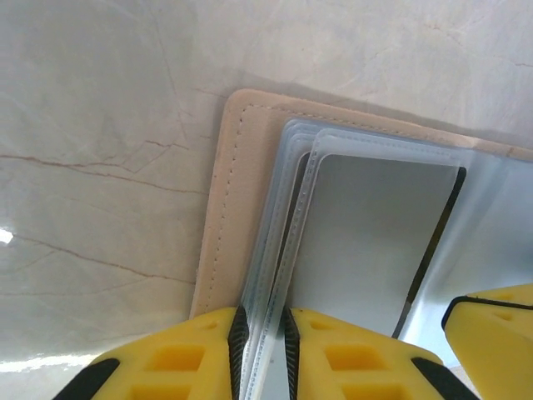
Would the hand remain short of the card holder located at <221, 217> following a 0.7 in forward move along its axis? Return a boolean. false
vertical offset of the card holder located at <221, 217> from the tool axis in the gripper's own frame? up 3.1 cm
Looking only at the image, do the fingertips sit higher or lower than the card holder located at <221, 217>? lower
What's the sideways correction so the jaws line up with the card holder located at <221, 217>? left 1.1 cm
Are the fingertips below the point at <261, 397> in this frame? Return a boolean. false
